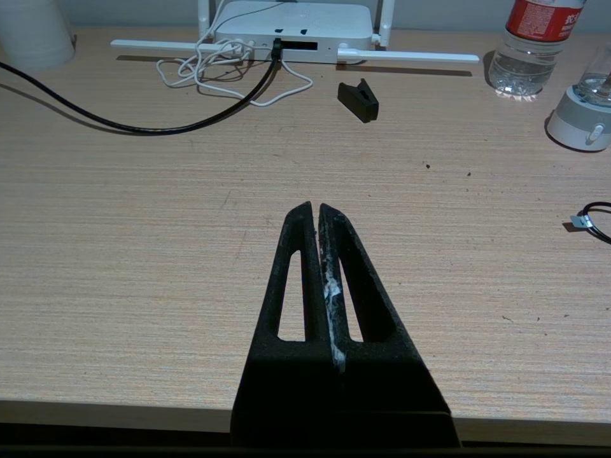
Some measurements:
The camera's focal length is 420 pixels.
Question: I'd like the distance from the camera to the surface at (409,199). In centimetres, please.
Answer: 37.3 cm

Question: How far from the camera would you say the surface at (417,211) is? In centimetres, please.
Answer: 36.3 cm

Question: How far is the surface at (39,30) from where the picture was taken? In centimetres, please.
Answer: 50.2 cm

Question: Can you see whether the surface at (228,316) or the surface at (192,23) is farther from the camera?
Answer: the surface at (192,23)

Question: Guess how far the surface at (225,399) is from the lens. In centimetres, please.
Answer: 23.9 cm

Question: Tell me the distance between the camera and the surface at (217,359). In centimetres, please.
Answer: 25.6 cm

